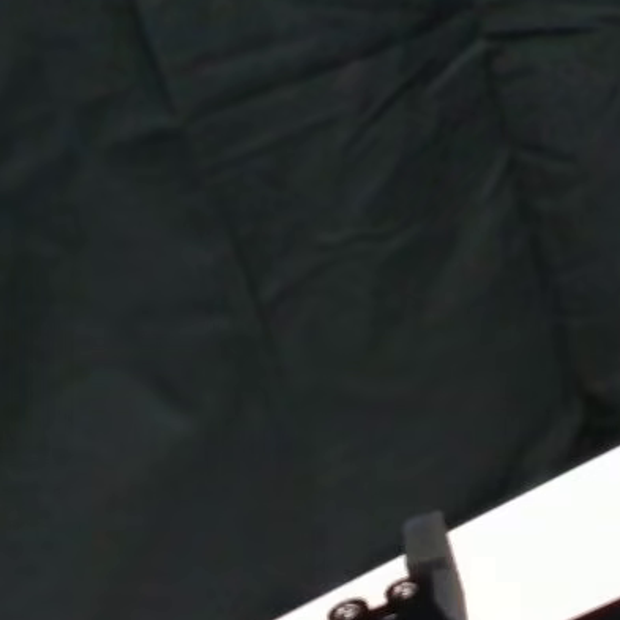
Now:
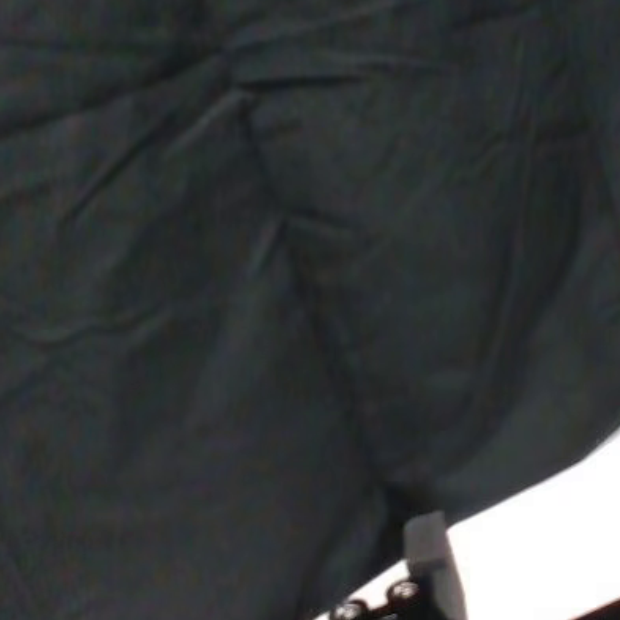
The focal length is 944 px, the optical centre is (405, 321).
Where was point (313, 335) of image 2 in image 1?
[531, 255]
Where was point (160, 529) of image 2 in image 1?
[398, 404]
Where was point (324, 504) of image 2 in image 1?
[530, 401]
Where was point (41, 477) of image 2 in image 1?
[315, 351]
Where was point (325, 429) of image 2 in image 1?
[536, 337]
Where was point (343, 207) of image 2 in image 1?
[566, 143]
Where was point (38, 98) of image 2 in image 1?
[331, 47]
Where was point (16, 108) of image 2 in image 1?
[315, 55]
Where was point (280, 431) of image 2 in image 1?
[498, 335]
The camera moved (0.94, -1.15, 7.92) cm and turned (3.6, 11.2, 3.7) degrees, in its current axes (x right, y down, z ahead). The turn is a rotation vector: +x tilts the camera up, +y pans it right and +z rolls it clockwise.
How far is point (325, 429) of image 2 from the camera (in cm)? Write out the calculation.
Match in image 1: (536, 337)
Lens distortion: small
Corrected for the turn = (536, 337) rotated by (-3.6, -11.2, -3.7) degrees = (353, 394)
Shift in y = 394 - 429 = -35 px
Pixels from centre = 394 - 321 = 73 px
Depth = (focal length * move down - pixels from centre * move ahead) / shift = (944 * (-1.15) - 73 * 7.92) / (-35) = (-1085.6 - 578.16) / (-35) = -1663.76 / (-35) = 47.5 cm
